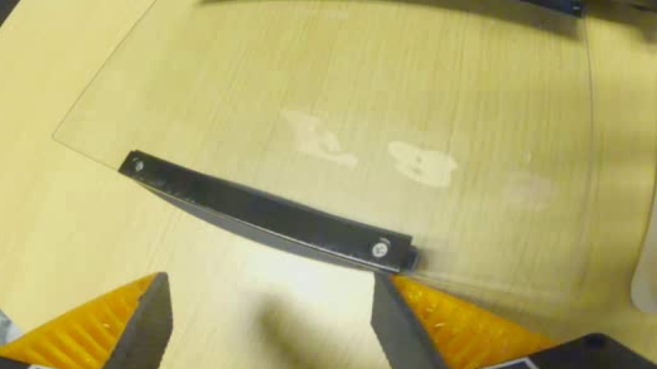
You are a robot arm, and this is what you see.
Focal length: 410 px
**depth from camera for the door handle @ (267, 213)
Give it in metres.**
0.20

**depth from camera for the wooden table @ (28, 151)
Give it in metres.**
0.28

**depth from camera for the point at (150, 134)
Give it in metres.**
0.25

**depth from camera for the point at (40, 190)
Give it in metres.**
0.26

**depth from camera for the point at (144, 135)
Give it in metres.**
0.25

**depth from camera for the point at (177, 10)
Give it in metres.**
0.27

